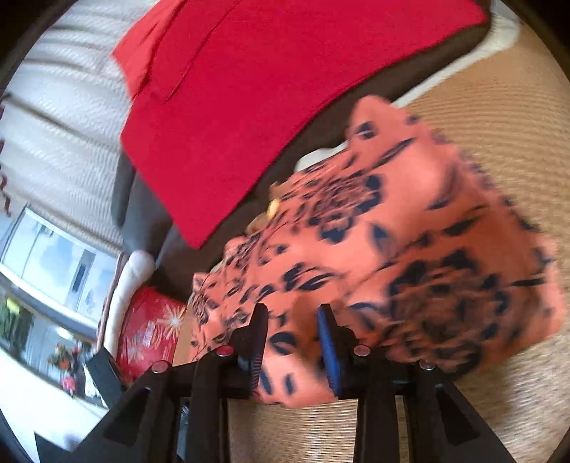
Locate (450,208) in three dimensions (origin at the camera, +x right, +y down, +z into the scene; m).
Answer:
(0.089, -0.023, 0.094)

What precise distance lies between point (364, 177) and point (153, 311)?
2.346ft

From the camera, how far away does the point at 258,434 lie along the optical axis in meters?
0.179

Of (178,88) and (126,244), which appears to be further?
(126,244)

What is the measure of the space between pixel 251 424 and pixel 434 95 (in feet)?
1.471

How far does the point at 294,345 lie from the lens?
125 millimetres

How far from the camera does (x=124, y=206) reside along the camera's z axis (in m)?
0.703

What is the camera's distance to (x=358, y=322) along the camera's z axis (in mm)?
112

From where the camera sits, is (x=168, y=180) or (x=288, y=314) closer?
(x=288, y=314)

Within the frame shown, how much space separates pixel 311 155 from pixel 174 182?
14.36 inches

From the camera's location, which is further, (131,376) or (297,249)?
(131,376)

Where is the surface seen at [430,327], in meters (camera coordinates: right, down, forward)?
(0.065, 0.035, 0.080)

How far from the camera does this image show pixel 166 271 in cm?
67.6

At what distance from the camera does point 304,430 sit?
0.135 m

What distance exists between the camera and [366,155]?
0.173 m

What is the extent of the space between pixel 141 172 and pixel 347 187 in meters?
0.617

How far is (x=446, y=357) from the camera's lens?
2.84 inches

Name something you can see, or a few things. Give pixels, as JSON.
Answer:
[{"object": "window", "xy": [46, 256]}]
